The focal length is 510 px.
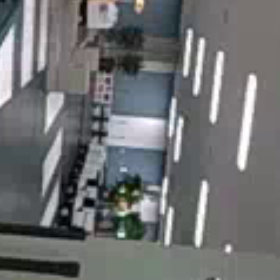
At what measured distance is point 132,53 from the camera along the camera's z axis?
10.51 metres

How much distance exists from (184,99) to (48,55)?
13.506 ft

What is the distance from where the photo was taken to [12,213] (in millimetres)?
5263

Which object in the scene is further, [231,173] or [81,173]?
[81,173]

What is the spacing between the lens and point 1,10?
21.26 inches

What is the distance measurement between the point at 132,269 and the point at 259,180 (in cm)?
332.3

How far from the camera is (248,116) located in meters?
6.62

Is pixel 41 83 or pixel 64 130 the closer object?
pixel 41 83

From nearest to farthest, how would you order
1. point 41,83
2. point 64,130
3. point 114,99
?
point 41,83 → point 64,130 → point 114,99

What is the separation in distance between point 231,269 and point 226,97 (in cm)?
509.3

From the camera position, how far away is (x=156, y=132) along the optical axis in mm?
10861

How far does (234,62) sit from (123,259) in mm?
5190

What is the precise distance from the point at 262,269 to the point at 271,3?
378.5 centimetres

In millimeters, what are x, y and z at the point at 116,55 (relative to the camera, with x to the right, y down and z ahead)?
(-506, -1775, 10515)

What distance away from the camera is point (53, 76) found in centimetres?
665.3

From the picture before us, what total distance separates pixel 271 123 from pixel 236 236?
5.783 feet

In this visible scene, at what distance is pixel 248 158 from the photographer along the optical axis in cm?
659.7

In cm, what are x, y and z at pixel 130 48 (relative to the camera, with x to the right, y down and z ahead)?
(-21.3, -192.2, 1052.2)

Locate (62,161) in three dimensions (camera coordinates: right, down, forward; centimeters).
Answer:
(-139.5, 36.2, 907.1)

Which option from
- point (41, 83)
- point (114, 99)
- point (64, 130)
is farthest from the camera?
point (114, 99)

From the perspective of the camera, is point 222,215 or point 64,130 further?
point 64,130

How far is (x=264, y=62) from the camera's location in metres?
6.15

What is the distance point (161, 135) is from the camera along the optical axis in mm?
10876
